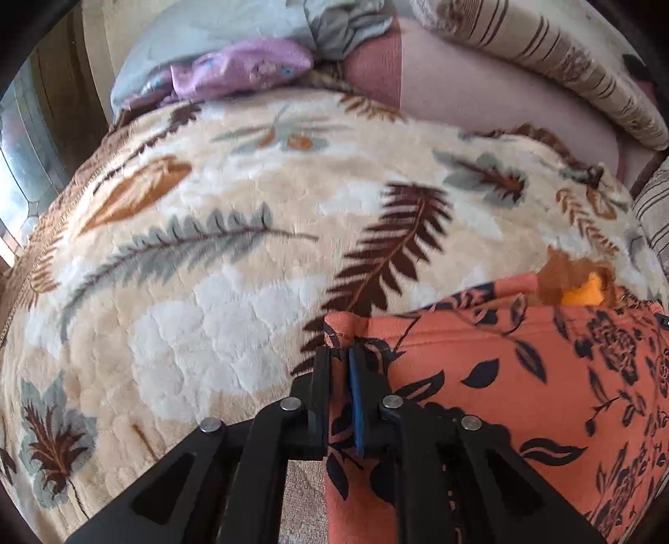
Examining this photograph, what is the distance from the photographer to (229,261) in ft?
0.54

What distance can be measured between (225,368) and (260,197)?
13.8cm

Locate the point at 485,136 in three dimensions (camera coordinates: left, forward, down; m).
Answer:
(-0.268, 0.338, -0.266)

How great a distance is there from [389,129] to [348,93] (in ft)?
0.39

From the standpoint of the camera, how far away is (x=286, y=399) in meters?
0.08

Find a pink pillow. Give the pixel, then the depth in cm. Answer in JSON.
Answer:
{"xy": [460, 100], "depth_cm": 31.6}

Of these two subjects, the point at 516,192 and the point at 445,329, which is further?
the point at 516,192

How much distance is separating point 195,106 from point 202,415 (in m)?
0.44

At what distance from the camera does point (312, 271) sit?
0.16 metres

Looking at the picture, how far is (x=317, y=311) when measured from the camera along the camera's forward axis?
0.15 metres

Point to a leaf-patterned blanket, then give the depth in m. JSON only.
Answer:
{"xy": [218, 285], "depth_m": 0.154}

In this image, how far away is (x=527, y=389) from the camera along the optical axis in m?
0.10

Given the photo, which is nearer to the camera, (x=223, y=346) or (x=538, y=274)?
(x=223, y=346)

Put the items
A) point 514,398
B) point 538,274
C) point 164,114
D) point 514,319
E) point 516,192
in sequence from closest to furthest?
point 514,398
point 514,319
point 538,274
point 516,192
point 164,114

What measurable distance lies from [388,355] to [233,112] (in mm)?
384

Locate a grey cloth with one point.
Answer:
(234, 29)

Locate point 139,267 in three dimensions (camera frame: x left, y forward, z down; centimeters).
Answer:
(15.2, 15.8, -1.6)

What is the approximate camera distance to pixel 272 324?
0.14 metres

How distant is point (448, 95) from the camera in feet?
1.03

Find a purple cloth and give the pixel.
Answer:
(242, 70)

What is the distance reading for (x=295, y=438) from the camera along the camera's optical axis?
0.07 metres
